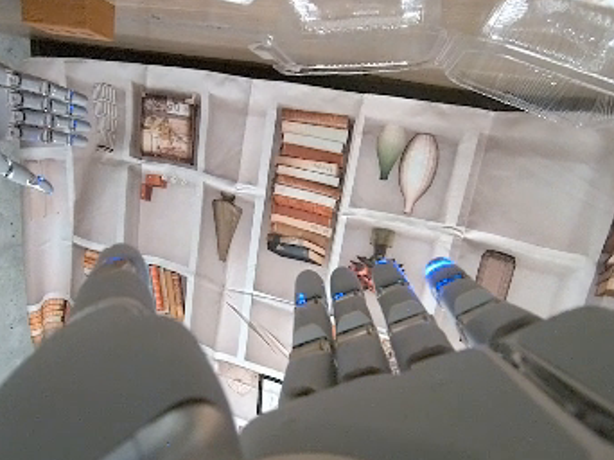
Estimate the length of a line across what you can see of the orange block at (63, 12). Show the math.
Actual size ≈ 11.5 cm
Opposite edges: (20, 8), (116, 18)
Apparent size = √((116 - 20)² + (18 - 8)²) = 97 px
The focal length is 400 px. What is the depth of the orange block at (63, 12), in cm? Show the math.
Distance = focal length · actual size / apparent size = 400 · 11.5 / 97 = 47.4 cm
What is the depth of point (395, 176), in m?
0.69
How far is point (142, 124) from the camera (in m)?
0.86
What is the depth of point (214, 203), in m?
0.84
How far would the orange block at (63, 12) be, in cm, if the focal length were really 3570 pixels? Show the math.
Distance = focal length · actual size / apparent size = 3570 · 11.5 / 97 = 423.2 cm
